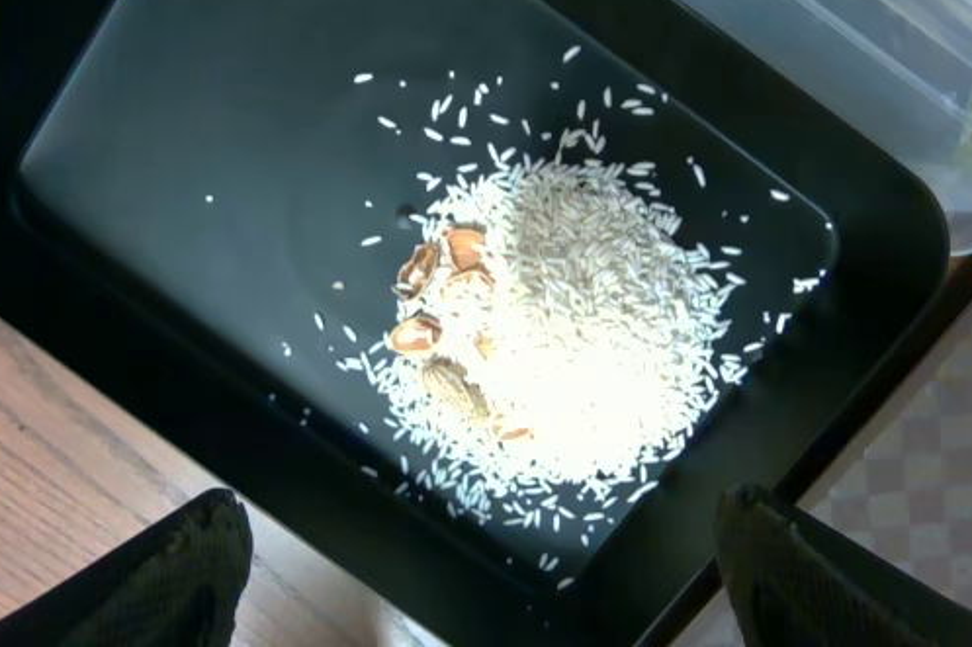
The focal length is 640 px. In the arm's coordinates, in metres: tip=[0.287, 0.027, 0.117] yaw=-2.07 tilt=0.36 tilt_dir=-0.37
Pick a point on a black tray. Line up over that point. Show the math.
Black tray: pixel (44, 194)
Where the gripper would land: (490, 362)
Error right in the picture ≈ -0.160 m
Error up in the picture ≈ 0.056 m
Picture right, in the arm's axes = (cos(yaw), sin(yaw)) = (cos(-2.07), sin(-2.07)) = (-0.479, -0.878)
Picture up, in the arm's axes = (-sin(yaw), cos(yaw)) = (0.878, -0.479)
Move = error right * picture right + error up * picture up = -0.160 * (-0.479, -0.878) + 0.056 * (0.878, -0.479) = (0.126, 0.114) m
New position = tip + move = (0.287, 0.027) + (0.126, 0.114) = (0.413, 0.141) m
Length of the move = sqrt(0.126^2 + 0.114^2) = 0.170 m
Lined up to begin with (within 0.02 m)? 0.170 >= 0.02, so no
